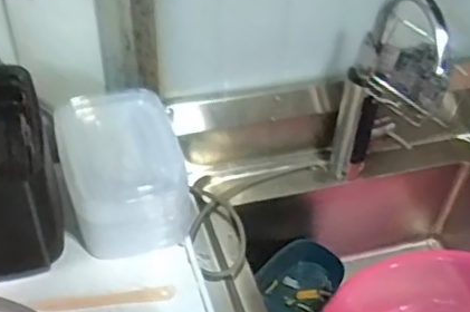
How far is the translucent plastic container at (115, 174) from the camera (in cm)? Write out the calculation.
Opposite edges: (104, 93), (142, 254)
True size ≈ 21.8 cm
Size in pixels = √((142 - 104)² + (254 - 93)²) = 165 px
Focal length ≈ 660 px
Distance from the camera = focal length · true size / size in pixels = 660 · 21.8 / 165 = 87.2 cm
